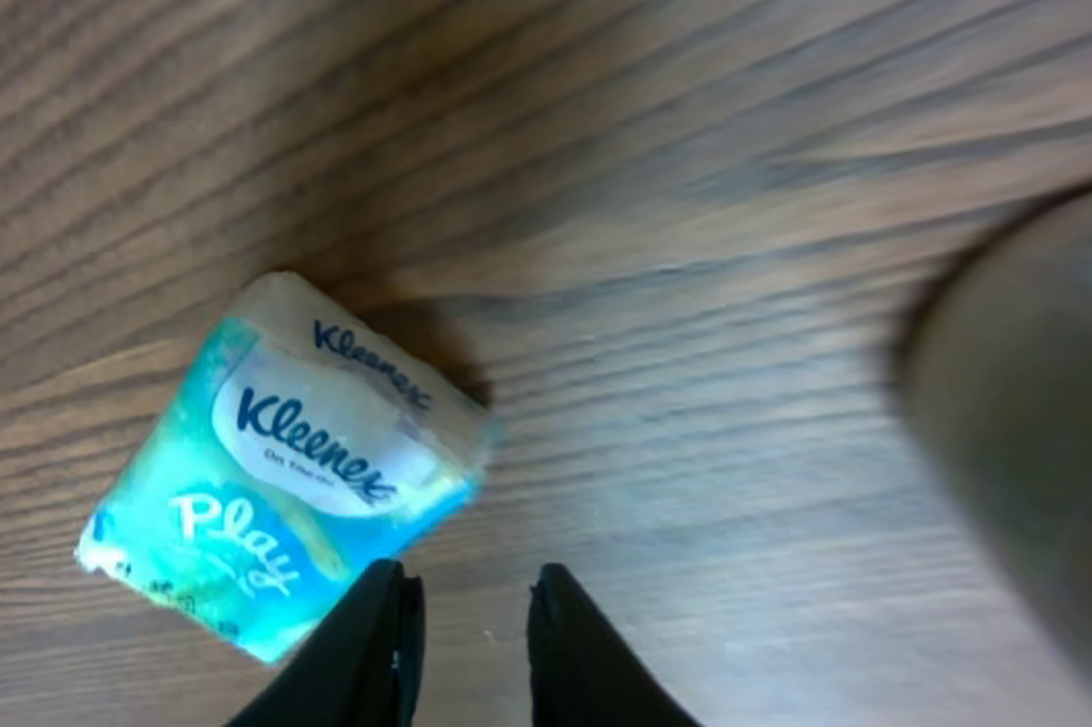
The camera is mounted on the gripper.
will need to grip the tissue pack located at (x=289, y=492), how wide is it 0.048 meters
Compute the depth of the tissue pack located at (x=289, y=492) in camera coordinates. 0.117 meters
